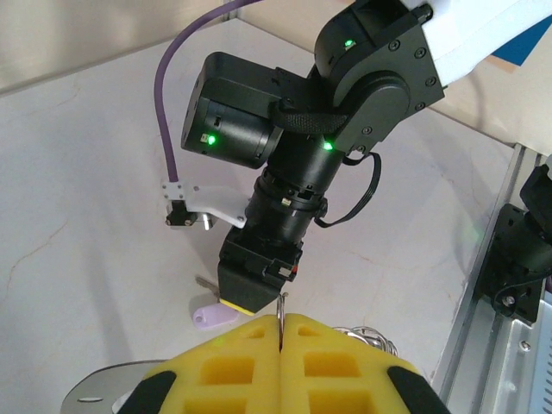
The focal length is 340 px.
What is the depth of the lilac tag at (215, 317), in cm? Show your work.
True size ≈ 2.3 cm
Opposite edges: (212, 305), (218, 326)
Size in pixels = √((218 − 212)² + (326 − 305)²) = 22 px
Depth = focal length × true size / size in pixels = 340 × 2.3 / 22 = 35.5 cm
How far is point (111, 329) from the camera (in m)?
0.326
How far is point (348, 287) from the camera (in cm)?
39.4
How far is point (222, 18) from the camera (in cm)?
86.1
